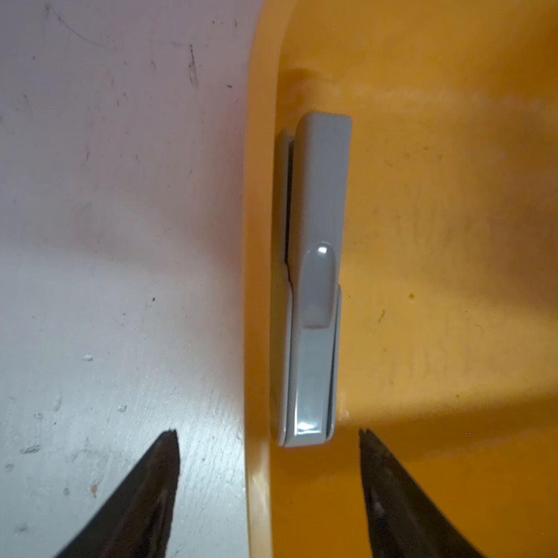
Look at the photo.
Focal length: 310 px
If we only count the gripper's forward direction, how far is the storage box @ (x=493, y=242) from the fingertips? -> 11.9 cm more.
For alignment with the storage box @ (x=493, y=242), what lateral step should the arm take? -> Looks like 14.3 cm right.
